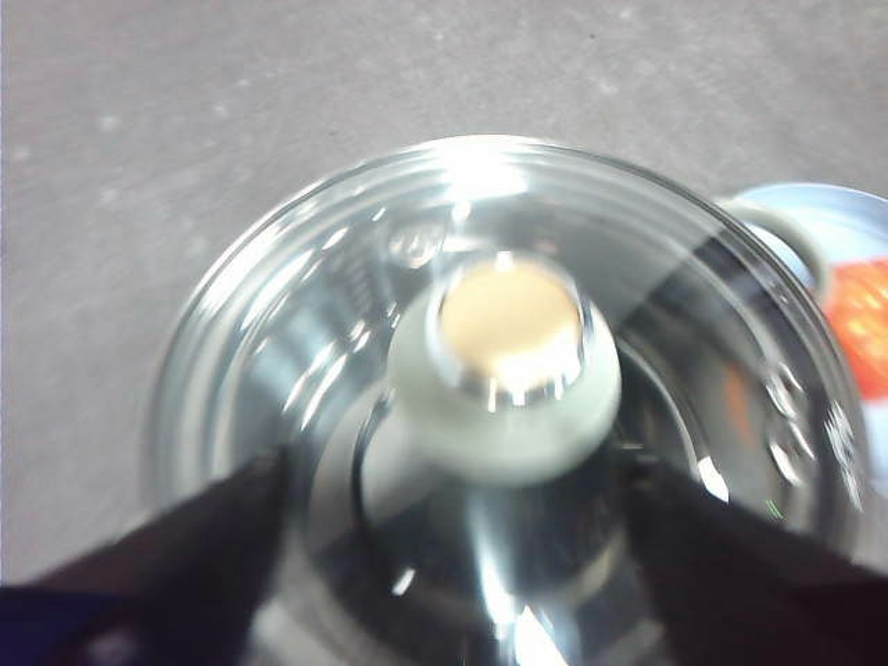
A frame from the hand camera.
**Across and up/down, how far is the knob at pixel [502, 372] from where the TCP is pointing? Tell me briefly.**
1.2 cm to the right and 0.9 cm up, roughly.

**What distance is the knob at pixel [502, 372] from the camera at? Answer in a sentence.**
The depth is 15.4 cm.

